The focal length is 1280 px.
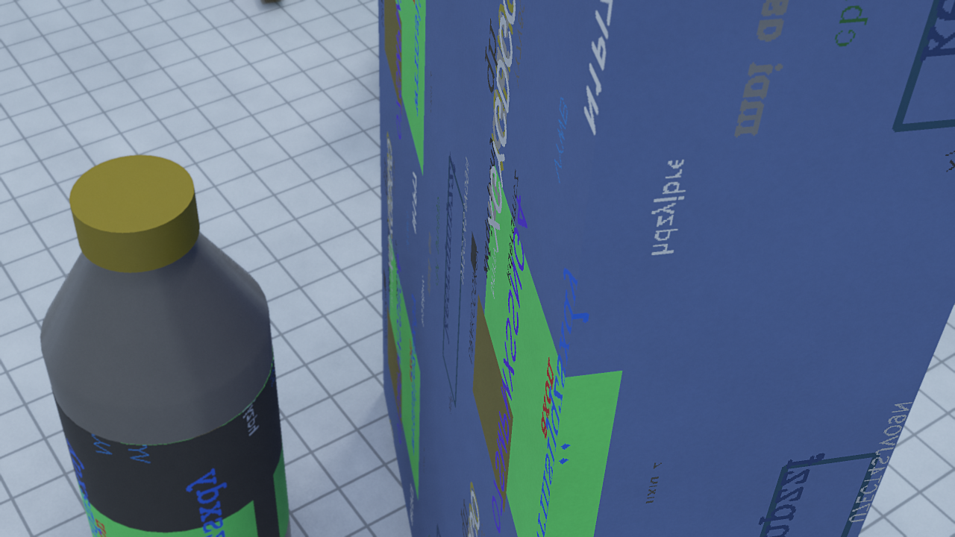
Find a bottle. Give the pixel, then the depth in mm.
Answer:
[163,365], 323 mm

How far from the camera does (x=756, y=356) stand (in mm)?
186

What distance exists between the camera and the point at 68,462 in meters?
0.439

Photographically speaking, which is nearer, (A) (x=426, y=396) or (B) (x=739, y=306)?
(B) (x=739, y=306)

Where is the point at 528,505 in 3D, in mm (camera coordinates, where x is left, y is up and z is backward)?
(-9, -40, -217)

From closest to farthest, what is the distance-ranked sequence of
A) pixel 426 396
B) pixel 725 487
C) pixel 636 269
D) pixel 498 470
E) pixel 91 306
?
pixel 636 269 < pixel 725 487 < pixel 498 470 < pixel 91 306 < pixel 426 396

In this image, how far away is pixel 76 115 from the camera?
22.94 inches

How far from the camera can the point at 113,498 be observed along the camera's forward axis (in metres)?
0.354

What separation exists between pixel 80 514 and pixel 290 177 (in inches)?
7.32

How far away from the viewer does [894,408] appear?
20.2 centimetres

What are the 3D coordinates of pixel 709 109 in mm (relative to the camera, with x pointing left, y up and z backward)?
(-28, 19, -153)

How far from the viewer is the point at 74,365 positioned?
326 mm

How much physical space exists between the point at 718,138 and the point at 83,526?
12.77 inches

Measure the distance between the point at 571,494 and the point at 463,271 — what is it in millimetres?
71

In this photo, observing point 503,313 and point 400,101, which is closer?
point 503,313

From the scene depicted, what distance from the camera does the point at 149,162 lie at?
1.062 feet

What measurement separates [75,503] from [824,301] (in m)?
0.316

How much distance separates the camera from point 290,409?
0.461 metres
